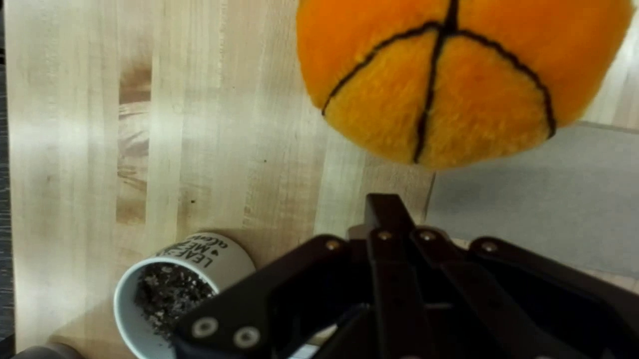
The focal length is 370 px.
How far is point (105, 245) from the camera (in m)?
0.295
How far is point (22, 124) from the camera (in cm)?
29.1
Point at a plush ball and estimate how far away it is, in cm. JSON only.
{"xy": [460, 79], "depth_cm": 12.3}
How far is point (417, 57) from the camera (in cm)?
12.4
